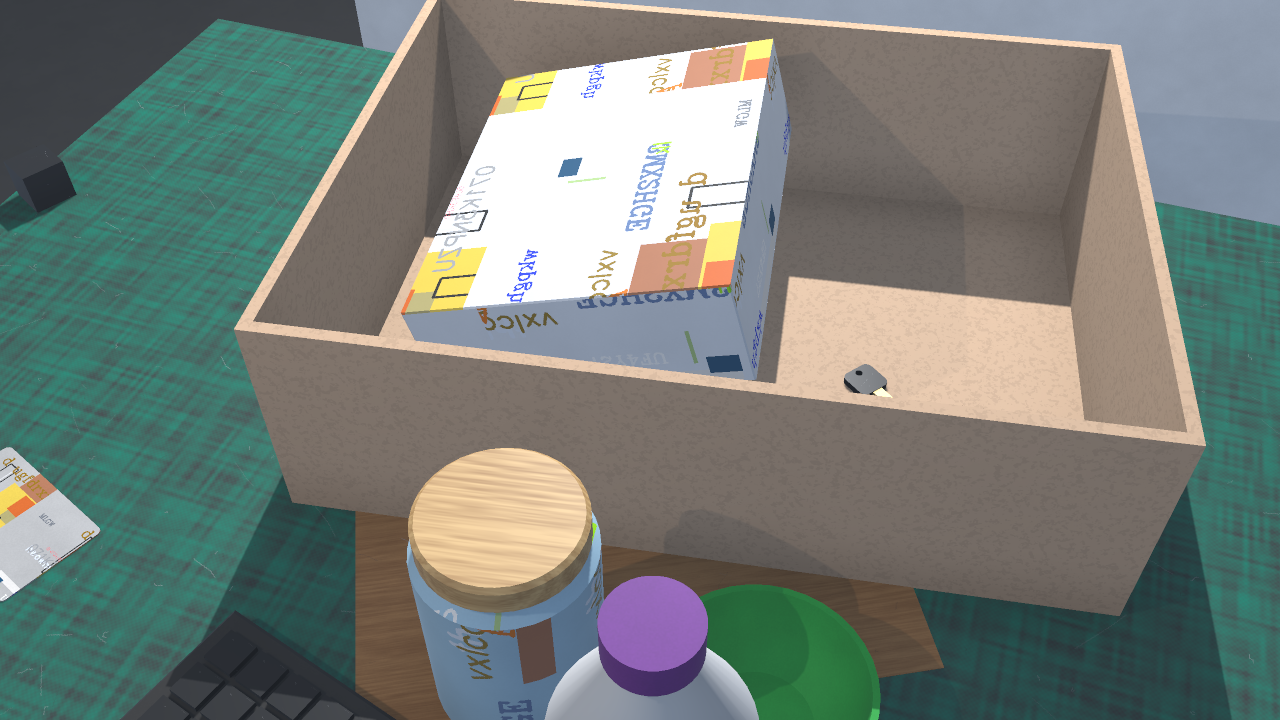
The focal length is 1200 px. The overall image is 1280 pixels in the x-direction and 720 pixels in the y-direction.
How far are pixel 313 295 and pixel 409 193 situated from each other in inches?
5.58

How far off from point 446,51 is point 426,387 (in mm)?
301

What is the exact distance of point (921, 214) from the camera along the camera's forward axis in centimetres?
75.5

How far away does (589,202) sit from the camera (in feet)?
1.981

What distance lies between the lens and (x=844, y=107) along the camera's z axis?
0.726 m

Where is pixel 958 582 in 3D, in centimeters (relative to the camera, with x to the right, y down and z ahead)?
(14.7, 10.3, 55.5)

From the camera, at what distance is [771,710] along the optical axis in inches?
20.27

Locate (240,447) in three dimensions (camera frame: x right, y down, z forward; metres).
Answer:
(-0.208, 0.046, 0.626)

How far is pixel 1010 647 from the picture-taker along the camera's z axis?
541mm

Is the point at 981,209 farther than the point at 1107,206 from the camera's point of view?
Yes

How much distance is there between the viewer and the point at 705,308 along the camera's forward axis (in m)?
0.541

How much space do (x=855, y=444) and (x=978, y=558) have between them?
0.301ft

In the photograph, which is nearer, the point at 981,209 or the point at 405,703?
the point at 405,703

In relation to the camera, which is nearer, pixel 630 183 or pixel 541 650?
pixel 541 650

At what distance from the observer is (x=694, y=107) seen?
2.109ft

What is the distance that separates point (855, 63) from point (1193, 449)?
32.7 centimetres

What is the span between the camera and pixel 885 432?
0.492 metres

